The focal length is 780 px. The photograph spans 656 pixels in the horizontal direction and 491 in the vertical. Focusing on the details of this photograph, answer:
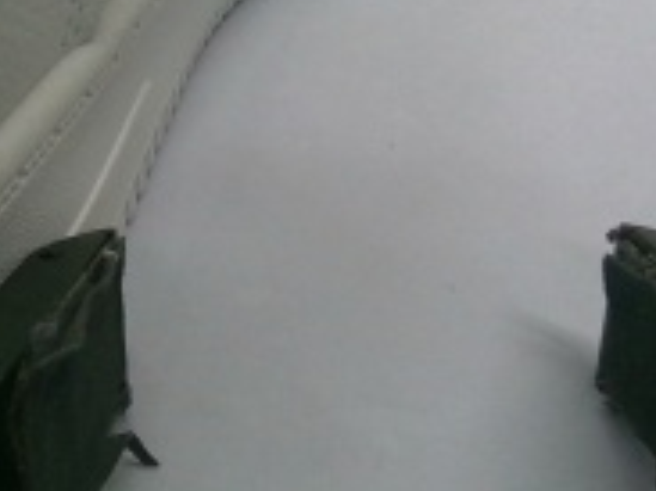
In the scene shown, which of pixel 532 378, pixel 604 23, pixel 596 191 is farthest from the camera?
pixel 604 23

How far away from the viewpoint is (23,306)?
72 millimetres

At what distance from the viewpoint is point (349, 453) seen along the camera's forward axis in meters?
0.10

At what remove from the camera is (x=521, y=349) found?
113 mm

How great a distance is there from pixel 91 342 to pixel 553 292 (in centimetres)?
7.2

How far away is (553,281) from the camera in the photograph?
0.396 feet

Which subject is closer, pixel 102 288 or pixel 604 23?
pixel 102 288

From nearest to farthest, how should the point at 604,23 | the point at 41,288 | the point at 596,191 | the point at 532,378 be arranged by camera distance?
1. the point at 41,288
2. the point at 532,378
3. the point at 596,191
4. the point at 604,23

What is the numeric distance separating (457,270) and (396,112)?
0.04 m

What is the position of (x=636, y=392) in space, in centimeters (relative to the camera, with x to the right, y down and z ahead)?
(3.3, 1.6, 8.6)

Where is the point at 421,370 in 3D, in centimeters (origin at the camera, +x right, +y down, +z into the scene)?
(1.3, 1.8, 11.1)

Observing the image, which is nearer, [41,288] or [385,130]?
[41,288]

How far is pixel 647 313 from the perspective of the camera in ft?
0.27

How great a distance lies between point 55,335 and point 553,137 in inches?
3.91

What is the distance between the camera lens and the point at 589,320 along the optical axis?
11.6 cm

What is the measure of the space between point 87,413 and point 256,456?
3.2cm

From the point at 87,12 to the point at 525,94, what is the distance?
8.4cm

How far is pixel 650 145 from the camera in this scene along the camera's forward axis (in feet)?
0.46

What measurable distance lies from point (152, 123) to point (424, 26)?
2.50 inches

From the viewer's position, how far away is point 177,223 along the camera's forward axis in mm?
127

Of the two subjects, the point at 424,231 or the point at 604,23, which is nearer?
the point at 424,231

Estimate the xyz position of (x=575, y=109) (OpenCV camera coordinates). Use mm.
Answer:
(45, -25, 144)

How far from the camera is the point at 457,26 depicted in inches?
6.25
